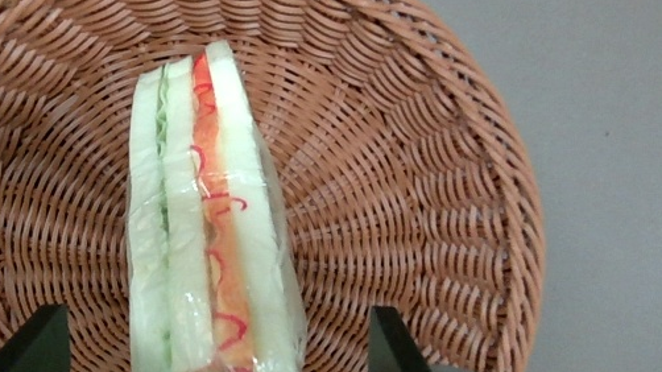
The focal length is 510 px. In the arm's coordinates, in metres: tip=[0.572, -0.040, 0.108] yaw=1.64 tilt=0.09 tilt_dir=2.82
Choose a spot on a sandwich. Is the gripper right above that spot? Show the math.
Sandwich: pixel (211, 282)
Spot straight below the gripper: (222, 314)
Gap right in the image ≈ -0.003 m
Gap up in the image ≈ 0.012 m
Image right, in the arm's axes = (cos(yaw), sin(yaw)) = (cos(1.64), sin(1.64)) = (-0.069, 0.998)
Image up, in the arm's axes = (-sin(yaw), cos(yaw)) = (-0.998, -0.069)
Move = gap right × image right + gap up × image up = -0.003 × (-0.069, 0.998) + 0.012 × (-0.998, -0.069) = (-0.012, -0.004) m
Target = tip + move = (0.572, -0.040) + (-0.012, -0.004) = (0.560, -0.044) m
Distance to move = √((-0.012)² + (-0.004)²) = 0.013 m
Lined up (within 0.02 m)? 0.013 < 0.02, so yes
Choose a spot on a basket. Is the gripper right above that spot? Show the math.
Basket: pixel (416, 170)
Spot straight below the gripper: (222, 314)
Gap right in the image ≈ 0.095 m
Gap up in the image ≈ 0.034 m
Image right, in the arm's axes = (cos(yaw), sin(yaw)) = (cos(1.64), sin(1.64)) = (-0.069, 0.998)
Image up, in the arm's axes = (-sin(yaw), cos(yaw)) = (-0.998, -0.069)
Move = gap right × image right + gap up × image up = 0.095 × (-0.069, 0.998) + 0.034 × (-0.998, -0.069) = (-0.040, 0.092) m
Target = tip + move = (0.572, -0.040) + (-0.040, 0.092) = (0.532, 0.052) m
Distance to move = √((-0.040)² + 0.092²) = 0.100 m
Lined up (within 0.02 m)? 0.100 ≥ 0.02, so no
